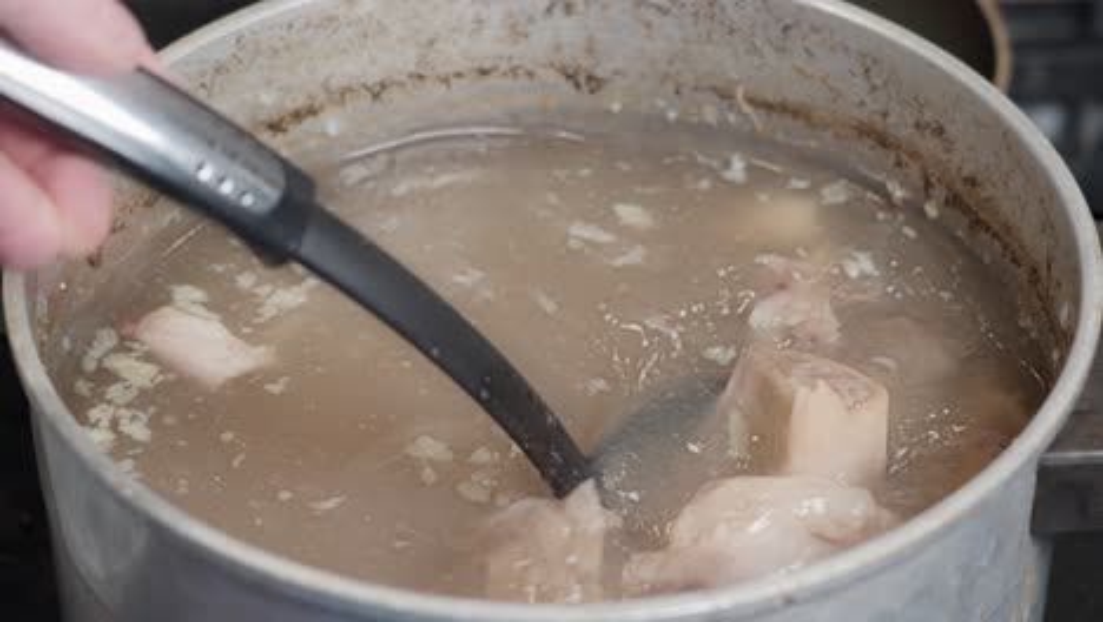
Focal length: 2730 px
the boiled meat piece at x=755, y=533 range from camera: 71.0cm
